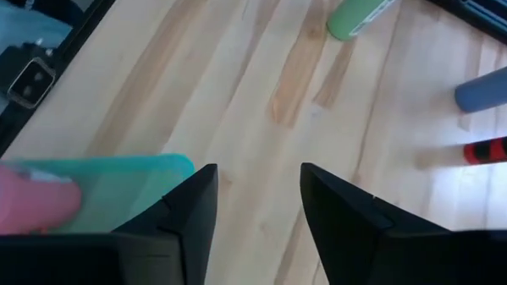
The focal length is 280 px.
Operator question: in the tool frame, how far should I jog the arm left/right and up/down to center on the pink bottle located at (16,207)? To center the pink bottle located at (16,207) on the tool axis, the gripper moves 5.5 inches to the left and 1.7 inches down.
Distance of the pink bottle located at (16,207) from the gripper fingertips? The fingertips are 6.0 inches from the pink bottle located at (16,207).
